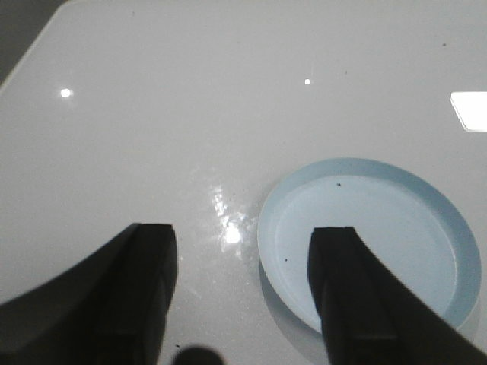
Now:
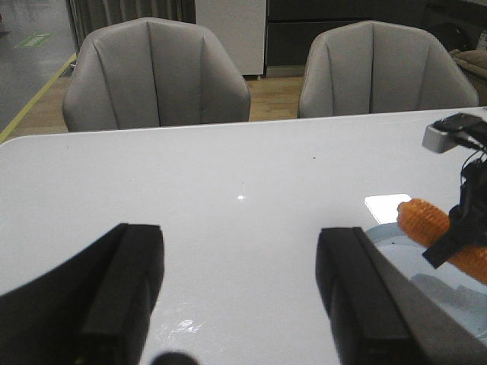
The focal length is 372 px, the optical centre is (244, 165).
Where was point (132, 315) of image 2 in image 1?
on the gripper
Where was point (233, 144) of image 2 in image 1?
[335, 16]
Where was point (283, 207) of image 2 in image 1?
[401, 109]
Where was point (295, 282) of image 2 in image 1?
[415, 212]
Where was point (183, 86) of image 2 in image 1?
out of view
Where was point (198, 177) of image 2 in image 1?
[290, 59]
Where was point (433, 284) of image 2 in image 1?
out of view
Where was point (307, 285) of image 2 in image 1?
[432, 218]
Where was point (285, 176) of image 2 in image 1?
[405, 66]
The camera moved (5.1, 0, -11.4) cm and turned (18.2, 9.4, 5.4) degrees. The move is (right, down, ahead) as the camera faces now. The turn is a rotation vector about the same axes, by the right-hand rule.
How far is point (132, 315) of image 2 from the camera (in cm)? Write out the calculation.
In image 1: it moves with the camera, so can't triangulate
Depth by eye ≈ 8.2 cm
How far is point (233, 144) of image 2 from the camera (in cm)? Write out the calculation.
In image 1: (335, 16)
Lens distortion: small
Corrected for the turn = (335, 16) rotated by (-18.2, -9.4, -5.4) degrees = (260, 139)
Shift in x = 260 − 233 = 27 px
Pixels from centre = 260 − 244 = 16 px
Depth = (focal length × move right − pixels from centre × move ahead) / shift = (372 × 5.1 − 16 × (-11.4)) / 27 = (1897.2 − (-182.4)) / 27 = 2079.6 / 27 = 77.0 cm
